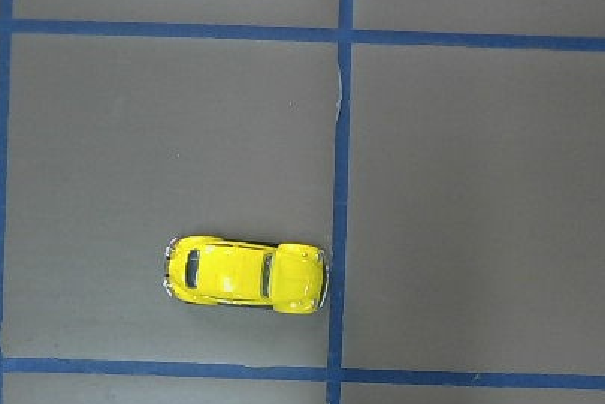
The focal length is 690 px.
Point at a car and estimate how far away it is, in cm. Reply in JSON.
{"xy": [211, 270], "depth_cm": 46.2}
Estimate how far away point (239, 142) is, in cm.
48.8
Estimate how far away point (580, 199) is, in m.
0.49
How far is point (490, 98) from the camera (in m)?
0.49
